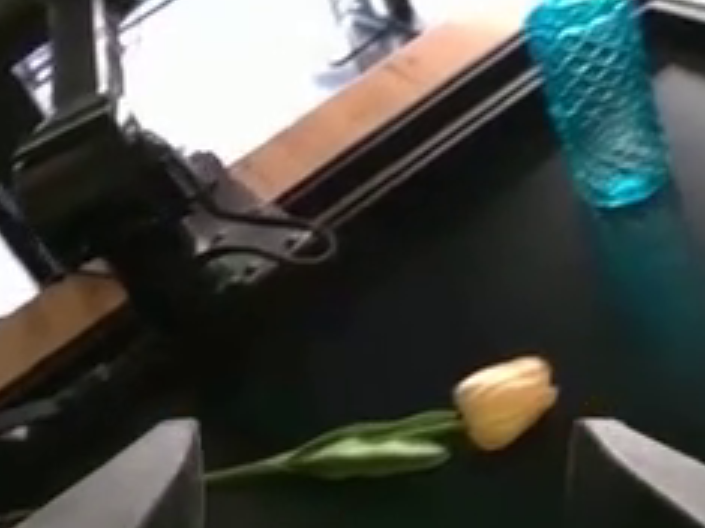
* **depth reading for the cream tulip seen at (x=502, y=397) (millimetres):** 448
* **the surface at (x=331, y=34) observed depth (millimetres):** 2938
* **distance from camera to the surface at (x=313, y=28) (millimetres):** 3015
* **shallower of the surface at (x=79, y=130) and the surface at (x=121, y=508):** surface at (x=121, y=508)
